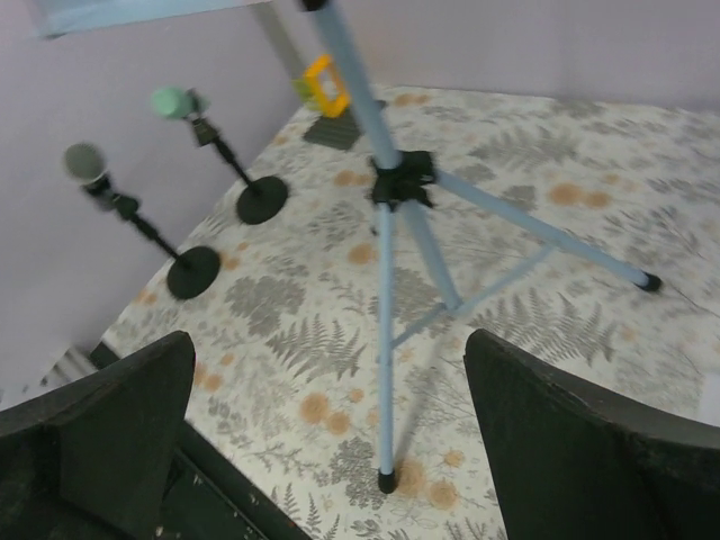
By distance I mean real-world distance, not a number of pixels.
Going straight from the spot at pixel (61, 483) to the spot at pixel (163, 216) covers 92 cm.
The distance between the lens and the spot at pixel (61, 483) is 7 cm.
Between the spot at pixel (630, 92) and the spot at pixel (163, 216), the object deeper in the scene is the spot at pixel (163, 216).
